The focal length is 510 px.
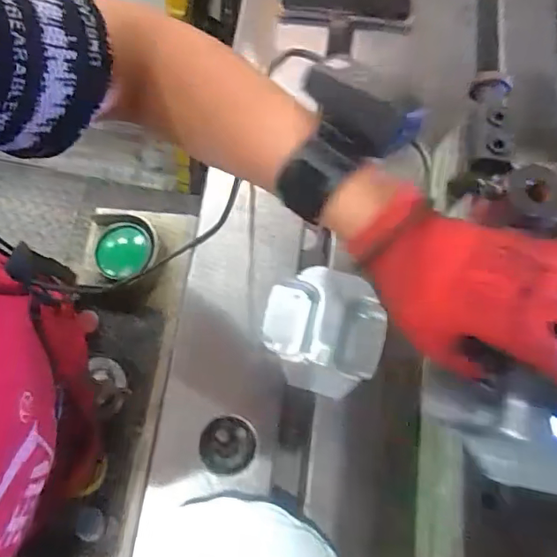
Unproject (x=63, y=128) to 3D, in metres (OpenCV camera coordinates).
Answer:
(-0.127, -0.089, 0.283)

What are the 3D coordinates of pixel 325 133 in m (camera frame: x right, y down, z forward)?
(0.027, -0.086, 0.303)

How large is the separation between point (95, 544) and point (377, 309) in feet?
1.185

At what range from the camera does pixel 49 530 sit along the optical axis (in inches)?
18.67

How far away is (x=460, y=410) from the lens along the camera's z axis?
33.0 centimetres

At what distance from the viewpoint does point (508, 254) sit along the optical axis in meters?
0.293

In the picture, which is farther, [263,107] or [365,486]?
[365,486]

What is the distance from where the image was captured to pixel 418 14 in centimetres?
63.5

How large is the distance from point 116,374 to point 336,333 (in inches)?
9.66

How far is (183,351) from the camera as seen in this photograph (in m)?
0.532

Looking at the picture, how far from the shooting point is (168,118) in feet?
1.059

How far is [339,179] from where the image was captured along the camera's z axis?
301mm

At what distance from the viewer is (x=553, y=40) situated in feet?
2.074

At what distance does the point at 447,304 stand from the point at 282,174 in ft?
0.397

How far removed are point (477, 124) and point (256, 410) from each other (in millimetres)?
361

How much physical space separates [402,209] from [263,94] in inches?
4.41

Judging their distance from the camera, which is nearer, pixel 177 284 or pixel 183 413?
pixel 183 413

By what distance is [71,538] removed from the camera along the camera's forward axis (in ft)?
1.589

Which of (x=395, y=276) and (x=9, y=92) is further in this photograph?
(x=395, y=276)

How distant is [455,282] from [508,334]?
0.038 meters

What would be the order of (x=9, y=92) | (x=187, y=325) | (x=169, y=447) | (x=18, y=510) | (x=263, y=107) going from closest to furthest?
(x=9, y=92) → (x=18, y=510) → (x=263, y=107) → (x=169, y=447) → (x=187, y=325)

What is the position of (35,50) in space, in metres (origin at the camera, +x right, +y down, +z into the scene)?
(-0.118, -0.111, 0.230)

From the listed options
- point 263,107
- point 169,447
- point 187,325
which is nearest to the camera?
point 263,107
